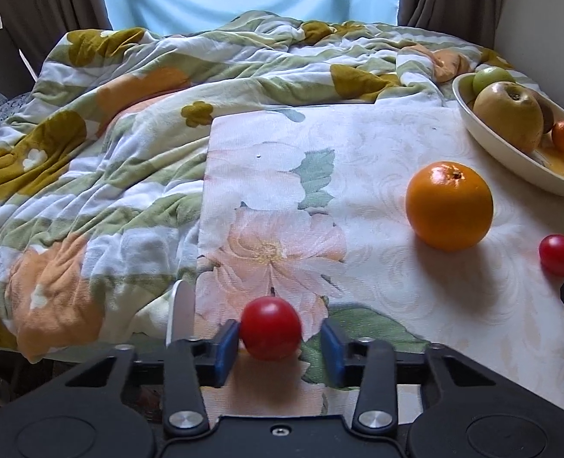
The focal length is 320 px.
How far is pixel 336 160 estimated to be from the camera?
248 millimetres

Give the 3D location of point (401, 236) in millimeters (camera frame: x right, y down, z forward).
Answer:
(78, 4, 199)

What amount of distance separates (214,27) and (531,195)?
4.672 feet

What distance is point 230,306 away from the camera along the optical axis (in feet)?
0.57

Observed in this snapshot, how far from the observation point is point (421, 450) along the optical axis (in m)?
0.05

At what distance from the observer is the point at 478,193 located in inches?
6.41

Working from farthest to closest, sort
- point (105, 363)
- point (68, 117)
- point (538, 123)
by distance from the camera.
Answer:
1. point (68, 117)
2. point (538, 123)
3. point (105, 363)

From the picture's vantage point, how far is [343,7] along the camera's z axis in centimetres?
120.6

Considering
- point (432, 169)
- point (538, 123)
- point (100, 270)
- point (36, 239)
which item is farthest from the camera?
point (36, 239)

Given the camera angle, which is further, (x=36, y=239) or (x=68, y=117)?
(x=68, y=117)

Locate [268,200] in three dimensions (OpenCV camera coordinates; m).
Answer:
(-0.009, -0.020, 0.225)

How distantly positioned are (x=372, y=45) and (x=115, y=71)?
2.442ft

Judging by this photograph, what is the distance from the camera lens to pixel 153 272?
1.390ft

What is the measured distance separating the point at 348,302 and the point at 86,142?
0.75 m

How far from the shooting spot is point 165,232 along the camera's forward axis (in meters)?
0.45

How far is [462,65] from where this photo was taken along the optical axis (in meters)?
0.77

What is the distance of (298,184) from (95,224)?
1.383ft

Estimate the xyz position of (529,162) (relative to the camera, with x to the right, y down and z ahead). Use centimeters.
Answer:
(19.5, -5.7, 19.6)

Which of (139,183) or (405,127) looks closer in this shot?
(405,127)

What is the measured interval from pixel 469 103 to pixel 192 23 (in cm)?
133.6

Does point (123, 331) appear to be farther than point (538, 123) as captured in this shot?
Yes

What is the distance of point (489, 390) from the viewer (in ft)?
0.20

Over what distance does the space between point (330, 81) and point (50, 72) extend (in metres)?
0.79
